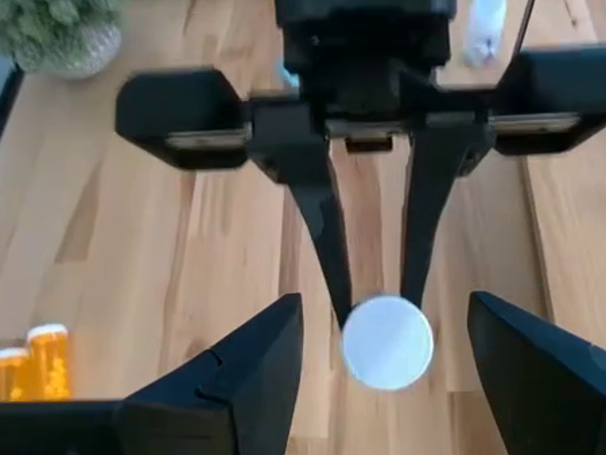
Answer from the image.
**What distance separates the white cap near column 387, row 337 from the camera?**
Approximately 4.8 inches.

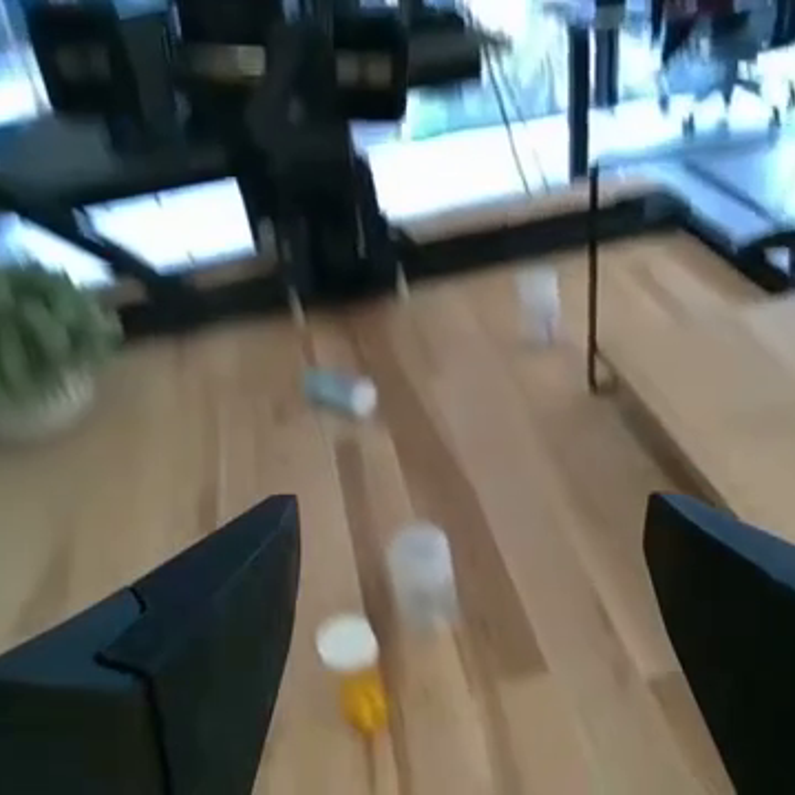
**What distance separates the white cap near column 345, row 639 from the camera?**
Approximately 13.0 inches.

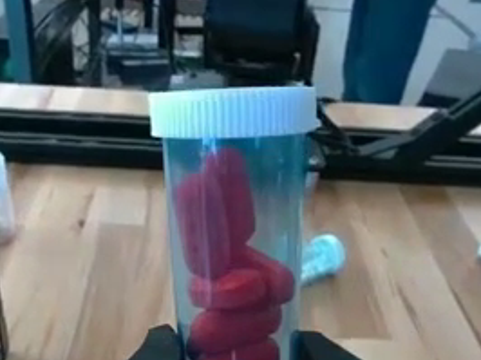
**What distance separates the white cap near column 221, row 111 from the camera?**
Approximately 3.3 inches.

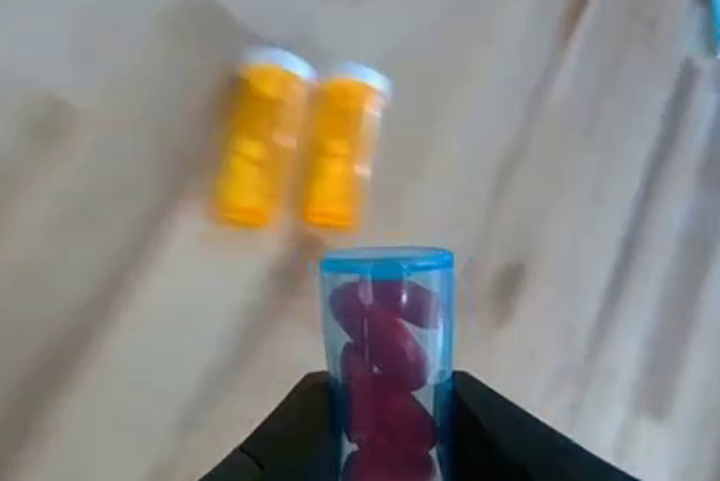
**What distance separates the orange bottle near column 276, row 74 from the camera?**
Approximately 8.2 inches.

